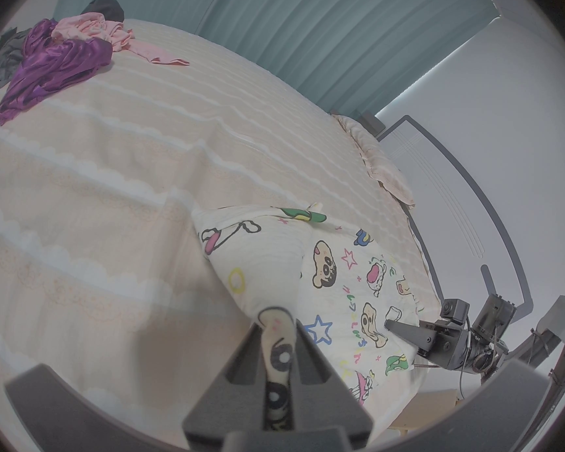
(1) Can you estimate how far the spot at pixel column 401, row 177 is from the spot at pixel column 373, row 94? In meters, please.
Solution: Approximately 1.012 meters.
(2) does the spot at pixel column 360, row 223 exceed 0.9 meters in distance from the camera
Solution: Nope.
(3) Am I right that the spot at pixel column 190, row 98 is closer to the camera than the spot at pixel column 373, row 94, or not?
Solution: Yep.
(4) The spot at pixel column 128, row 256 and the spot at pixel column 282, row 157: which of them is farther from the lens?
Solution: The spot at pixel column 282, row 157.
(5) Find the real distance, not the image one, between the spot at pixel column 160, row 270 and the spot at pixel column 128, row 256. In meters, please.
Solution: Approximately 0.025 meters.
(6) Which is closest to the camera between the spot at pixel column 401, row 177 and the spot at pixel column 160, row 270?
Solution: The spot at pixel column 160, row 270.
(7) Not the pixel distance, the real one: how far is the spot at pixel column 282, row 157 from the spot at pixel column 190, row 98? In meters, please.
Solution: Approximately 0.187 meters.
